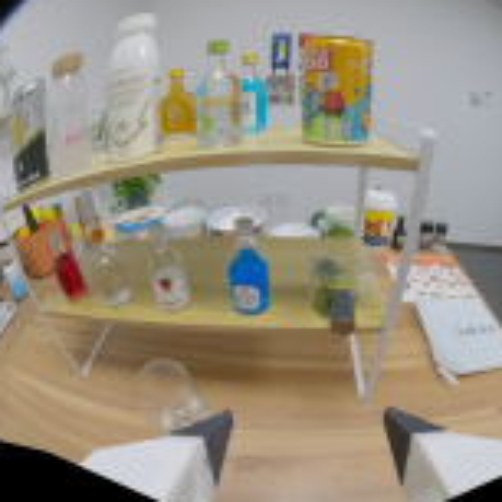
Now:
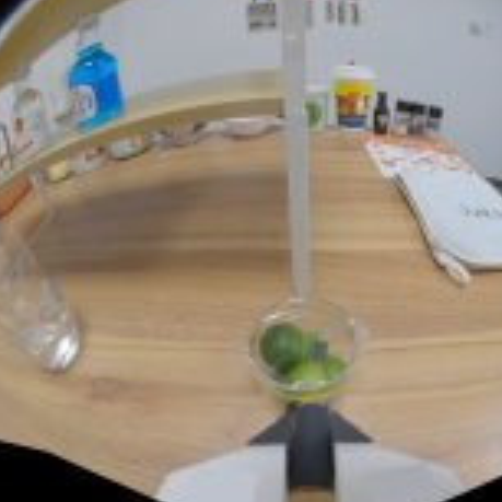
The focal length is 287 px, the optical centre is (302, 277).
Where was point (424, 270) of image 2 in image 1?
[430, 379]
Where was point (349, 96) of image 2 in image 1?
[376, 222]
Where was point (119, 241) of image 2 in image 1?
[218, 353]
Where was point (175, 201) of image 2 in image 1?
hidden
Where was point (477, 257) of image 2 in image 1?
[462, 369]
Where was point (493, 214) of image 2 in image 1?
[478, 330]
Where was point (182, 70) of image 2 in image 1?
hidden
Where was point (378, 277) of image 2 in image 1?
[404, 386]
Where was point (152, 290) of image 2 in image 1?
[264, 397]
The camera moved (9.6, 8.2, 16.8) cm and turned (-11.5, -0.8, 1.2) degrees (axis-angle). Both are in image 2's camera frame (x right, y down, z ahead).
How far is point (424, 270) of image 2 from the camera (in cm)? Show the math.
In image 1: (430, 379)
Lens distortion: too large to triangulate
Estimated depth ≈ 26.1 cm
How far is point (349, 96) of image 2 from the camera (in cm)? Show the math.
In image 1: (376, 222)
Lens distortion: too large to triangulate
Estimated depth ≈ 47.5 cm
